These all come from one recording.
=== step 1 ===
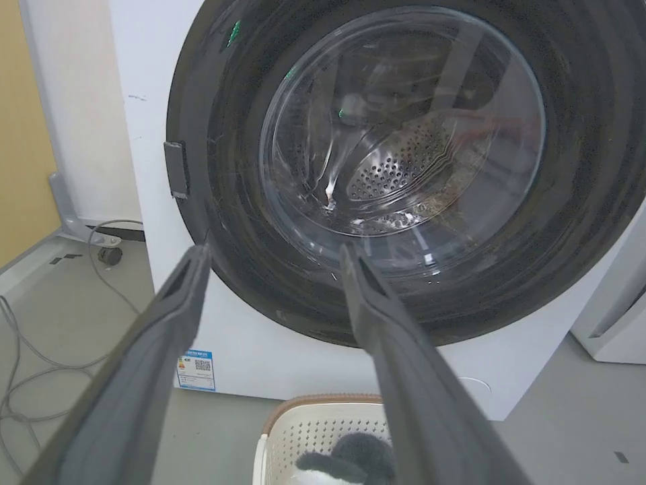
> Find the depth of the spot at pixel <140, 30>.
about 29.5 centimeters
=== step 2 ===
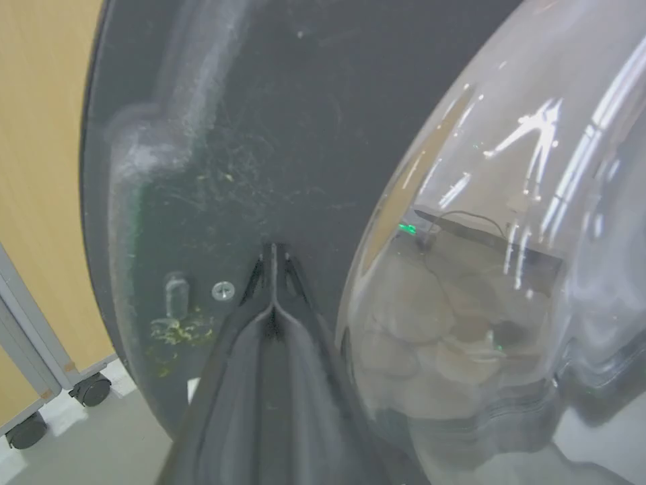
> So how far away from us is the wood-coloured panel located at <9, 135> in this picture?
about 31.2 centimeters
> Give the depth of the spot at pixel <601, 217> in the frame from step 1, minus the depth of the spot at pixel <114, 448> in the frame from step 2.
-19.1 centimeters
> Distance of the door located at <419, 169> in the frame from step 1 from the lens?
about 43.0 centimeters
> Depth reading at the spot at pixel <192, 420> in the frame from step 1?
about 57.1 centimeters
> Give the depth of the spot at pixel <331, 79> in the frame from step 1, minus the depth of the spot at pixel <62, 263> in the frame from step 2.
-7.0 centimeters
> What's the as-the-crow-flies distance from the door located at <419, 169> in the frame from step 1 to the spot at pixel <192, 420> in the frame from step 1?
about 56.4 centimeters
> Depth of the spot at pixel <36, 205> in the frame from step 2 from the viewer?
about 36.4 centimeters
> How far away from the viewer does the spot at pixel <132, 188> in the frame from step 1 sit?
about 94.1 centimeters
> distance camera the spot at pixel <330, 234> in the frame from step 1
about 45.5 centimeters
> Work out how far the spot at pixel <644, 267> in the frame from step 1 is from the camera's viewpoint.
about 70.5 centimeters
